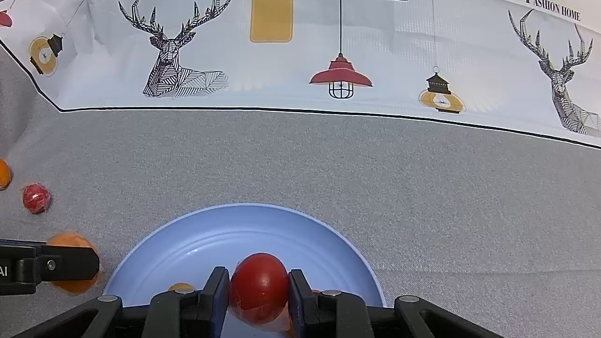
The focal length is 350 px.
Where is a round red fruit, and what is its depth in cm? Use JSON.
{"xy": [258, 294], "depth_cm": 13.0}
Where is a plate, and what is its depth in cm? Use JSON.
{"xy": [182, 251], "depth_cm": 27.6}
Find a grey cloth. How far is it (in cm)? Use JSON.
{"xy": [516, 232], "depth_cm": 26.7}
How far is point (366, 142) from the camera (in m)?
0.364
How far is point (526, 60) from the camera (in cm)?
39.1
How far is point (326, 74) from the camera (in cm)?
44.2
